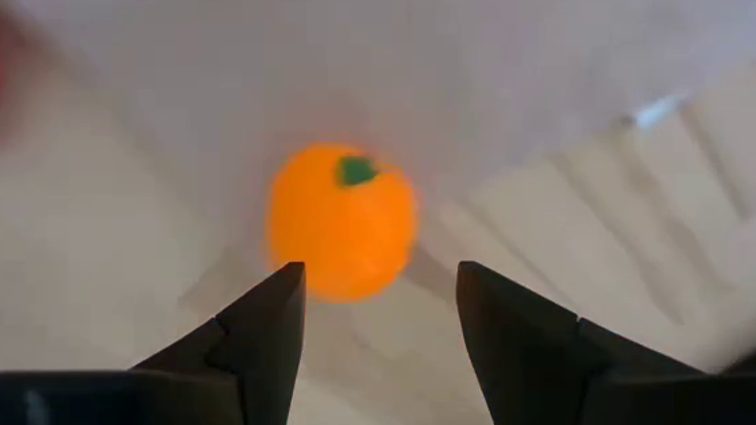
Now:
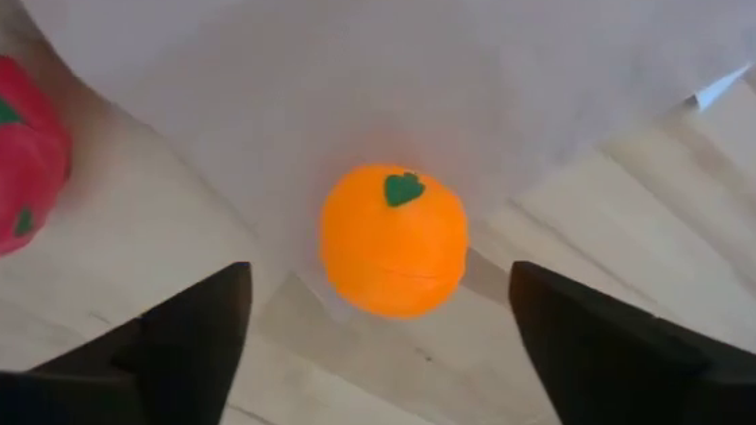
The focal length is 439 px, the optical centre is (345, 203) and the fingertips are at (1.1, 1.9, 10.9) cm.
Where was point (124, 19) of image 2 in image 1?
out of view
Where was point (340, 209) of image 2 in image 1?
[289, 186]
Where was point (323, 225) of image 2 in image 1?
[269, 201]
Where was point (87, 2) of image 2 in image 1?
out of view
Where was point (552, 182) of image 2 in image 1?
[501, 184]
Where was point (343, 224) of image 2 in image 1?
[291, 202]
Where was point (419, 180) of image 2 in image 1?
[373, 163]
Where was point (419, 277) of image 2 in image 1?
[362, 263]
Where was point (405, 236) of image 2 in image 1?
[354, 220]
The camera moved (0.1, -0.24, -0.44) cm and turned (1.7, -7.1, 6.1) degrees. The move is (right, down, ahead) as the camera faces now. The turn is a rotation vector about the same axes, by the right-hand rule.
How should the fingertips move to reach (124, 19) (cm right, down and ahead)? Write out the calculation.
Same point in image 1: out of view, so can't triangulate
Estimated depth ≈ 13.8 cm
Right of the camera = (x - centre x) * depth / focal length = (124 - 345) * 13.8 / 439 = -6.9 cm
Down from the camera = (y - centre y) * depth / focal length = (19 - 203) * 13.8 / 439 = -5.8 cm
Offset = (right, down, depth) - fingertips = (-6.9, -5.8, 13.8) - (1.1, 1.9, 10.9) = (-8.0, -7.7, 2.9) cm
Would the fingertips close on that exact spot? no
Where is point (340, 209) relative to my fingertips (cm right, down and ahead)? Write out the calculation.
Same point in image 1: (289, 186)
Lens distortion: small
Corrected for the turn = (289, 186) rotated by (-1.7, 7.1, -6.1) degrees = (343, 202)
Shift in y = 202 - 209 = -7 px, too small to triangulate
Estimated depth ≈ 15.3 cm
Right of the camera = (x - centre x) * depth / focal length = (340 - 345) * 15.3 / 439 = -0.2 cm
Down from the camera = (y - centre y) * depth / focal length = (209 - 203) * 15.3 / 439 = 0.2 cm
Offset = (right, down, depth) - fingertips = (-0.2, 0.2, 15.3) - (1.1, 1.9, 10.9) = (-1.3, -1.7, 4.4) cm
Would the fingertips close on that exact spot? no
